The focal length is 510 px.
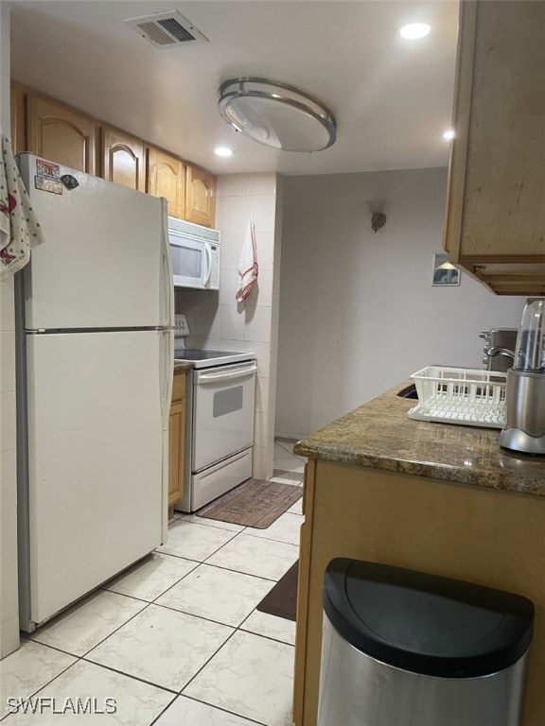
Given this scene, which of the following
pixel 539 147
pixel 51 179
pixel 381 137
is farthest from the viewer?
pixel 381 137

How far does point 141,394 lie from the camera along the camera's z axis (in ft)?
7.63

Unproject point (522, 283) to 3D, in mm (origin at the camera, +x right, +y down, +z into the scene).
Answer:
(1038, -332, 2102)

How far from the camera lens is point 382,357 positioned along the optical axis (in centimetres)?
438

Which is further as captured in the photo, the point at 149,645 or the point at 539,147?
the point at 149,645

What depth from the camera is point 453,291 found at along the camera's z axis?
4.08 m

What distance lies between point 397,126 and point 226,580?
95.5 inches

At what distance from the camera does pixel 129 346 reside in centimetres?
222

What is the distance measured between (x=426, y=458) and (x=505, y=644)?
41cm

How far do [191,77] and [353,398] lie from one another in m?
3.03

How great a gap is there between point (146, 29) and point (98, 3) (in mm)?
190

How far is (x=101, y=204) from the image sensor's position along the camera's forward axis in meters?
2.02

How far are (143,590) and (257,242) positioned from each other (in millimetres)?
2375

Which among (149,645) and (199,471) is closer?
(149,645)

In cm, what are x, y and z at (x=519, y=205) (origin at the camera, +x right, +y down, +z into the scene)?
(56, -36, 115)

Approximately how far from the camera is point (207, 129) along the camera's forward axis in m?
2.72

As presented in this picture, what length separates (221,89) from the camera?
2205mm

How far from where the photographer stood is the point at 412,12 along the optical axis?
1.61 meters

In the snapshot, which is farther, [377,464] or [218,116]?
[218,116]

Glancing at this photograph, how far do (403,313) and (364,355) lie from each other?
1.63 ft

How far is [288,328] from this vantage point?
15.5ft

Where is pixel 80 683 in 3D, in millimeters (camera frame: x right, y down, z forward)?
(-640, 1073, 1692)

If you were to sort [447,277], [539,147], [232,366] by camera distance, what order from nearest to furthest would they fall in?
[539,147], [232,366], [447,277]
